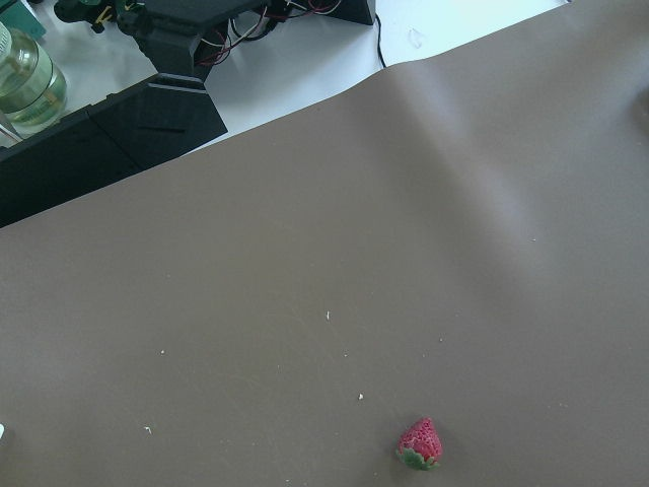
**Question:** Tell me how far into the scene the spot at [50, 135] sits, measured from the camera. [centimetres]
**Answer:** 42.5 cm.

**Question:** Depth of the spot at [18, 321] from the viewer, in centimetres?
**Answer:** 42.5 cm.

**Question:** What's the camera depth reading for the spot at [280, 309], in centimetres?
**Answer:** 40.8 cm.

**Question:** closest to cam between the spot at [219, 59] and the spot at [235, 204]?
**Answer:** The spot at [235, 204].

**Question:** How far away does the spot at [38, 45] sit from the point where this was shot, in centimetres?
**Answer:** 56.0 cm.

**Question:** I'm checking: the spot at [449, 135] further than 30 cm from the camera?
**Answer:** Yep.

